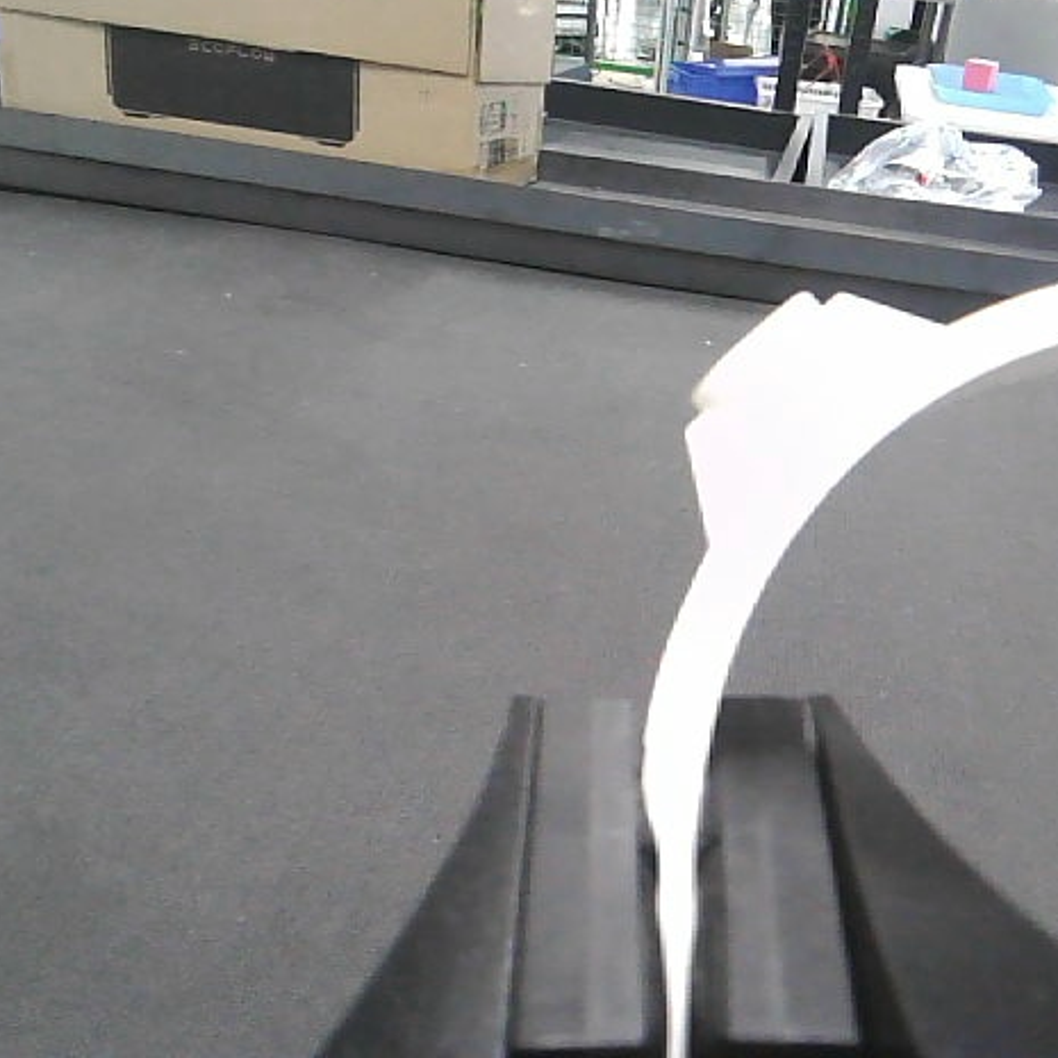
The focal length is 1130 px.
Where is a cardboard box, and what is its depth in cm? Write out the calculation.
Location: (189, 85)
Endpoints: (261, 144), (274, 52)
Size in the image = sqrt((274 - 261)**2 + (144 - 52)**2) = 93 px
Real size ~ 8.5 cm
Distance from the camera = focal length * real size / size in the image = 1130 * 8.5 / 93 = 103.3 cm
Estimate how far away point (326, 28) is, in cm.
102.1
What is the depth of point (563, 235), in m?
1.055
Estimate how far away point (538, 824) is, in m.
0.093
